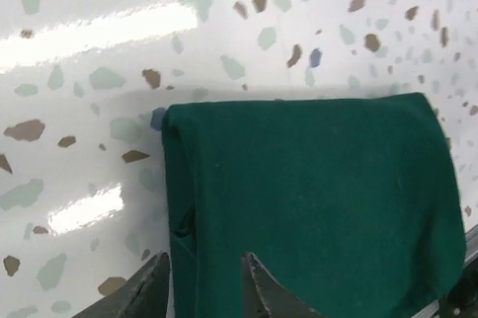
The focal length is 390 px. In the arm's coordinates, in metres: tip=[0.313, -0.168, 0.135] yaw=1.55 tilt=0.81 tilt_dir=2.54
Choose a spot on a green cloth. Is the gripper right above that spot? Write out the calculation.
Green cloth: at (335, 189)
Going straight down, the gripper lands at: (118, 199)
Error right in the image ≈ 0.140 m
Error up in the image ≈ 0.003 m
Image right, in the arm's axes = (cos(yaw), sin(yaw)) = (cos(1.55), sin(1.55)) = (0.021, 1.000)
Image up, in the arm's axes = (-sin(yaw), cos(yaw)) = (-1.000, 0.021)
Move = error right × image right + error up × image up = 0.140 × (0.021, 1.000) + 0.003 × (-1.000, 0.021) = (0.000, 0.140) m
Target = tip + move = (0.313, -0.168) + (0.000, 0.140) = (0.313, -0.028) m
Length of the move = √(0.000² + 0.140²) = 0.140 m
Lined up (within 0.02 m)? 0.140 ≥ 0.02, so no
